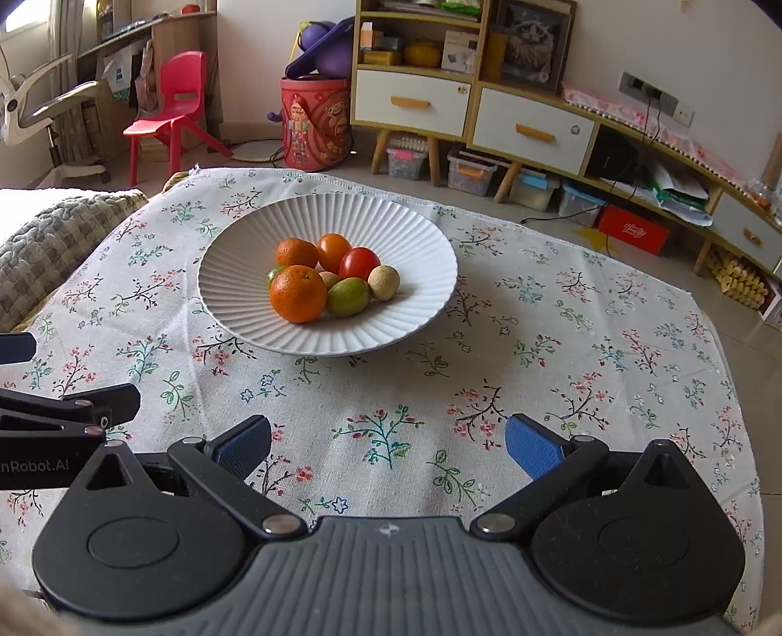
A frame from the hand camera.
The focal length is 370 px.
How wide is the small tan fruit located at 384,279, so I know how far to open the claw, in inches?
0.9 inches

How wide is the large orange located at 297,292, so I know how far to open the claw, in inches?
1.5 inches

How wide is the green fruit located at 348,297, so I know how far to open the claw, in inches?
1.3 inches

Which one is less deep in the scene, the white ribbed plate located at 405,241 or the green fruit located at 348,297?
The green fruit is closest.

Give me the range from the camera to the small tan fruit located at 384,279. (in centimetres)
The small tan fruit located at 384,279 sits about 27.0 centimetres away.

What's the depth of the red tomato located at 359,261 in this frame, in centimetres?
I'd estimate 28.5 centimetres.

